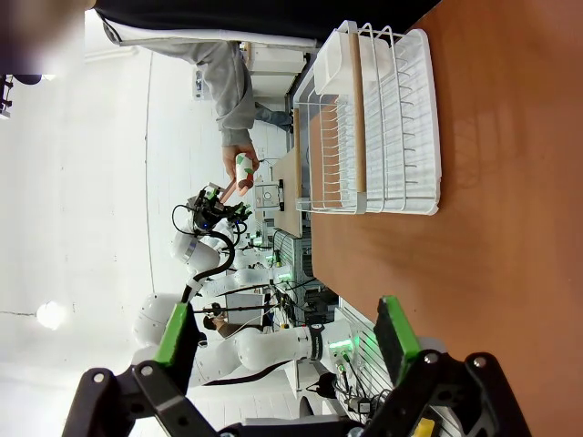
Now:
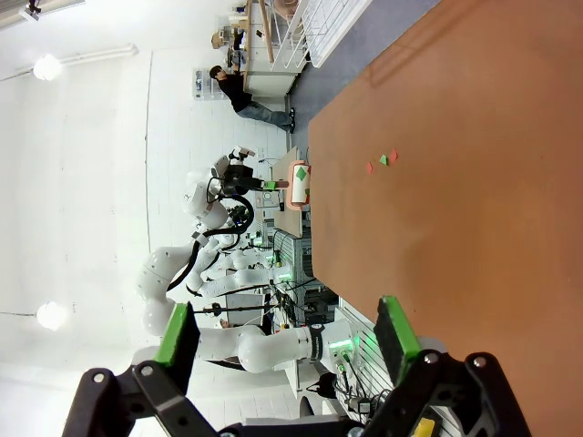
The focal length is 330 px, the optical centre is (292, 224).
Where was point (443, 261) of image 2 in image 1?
[443, 262]
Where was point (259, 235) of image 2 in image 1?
[259, 235]
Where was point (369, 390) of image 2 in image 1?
[369, 390]
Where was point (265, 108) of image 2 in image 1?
[265, 108]
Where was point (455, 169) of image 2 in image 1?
[456, 170]
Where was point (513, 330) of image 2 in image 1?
[513, 330]
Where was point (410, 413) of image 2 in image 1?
on the gripper
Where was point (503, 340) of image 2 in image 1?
[503, 340]
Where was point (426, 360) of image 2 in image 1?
on the gripper
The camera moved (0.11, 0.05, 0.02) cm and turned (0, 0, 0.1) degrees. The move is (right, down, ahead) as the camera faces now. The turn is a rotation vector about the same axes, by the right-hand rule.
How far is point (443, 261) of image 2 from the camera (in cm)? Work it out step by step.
Same point in image 1: (443, 262)
Lens distortion: too large to triangulate
Depth by eye ≈ 49.8 cm
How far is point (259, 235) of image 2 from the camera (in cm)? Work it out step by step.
Same point in image 1: (259, 235)
Lens distortion: small
With the camera's turn undone = (259, 235) rotated by (0, 0, -0.1) degrees = (259, 235)
Disparity in x = 259 − 259 = 0 px, too small to triangulate
Depth by eye ≈ 319.3 cm
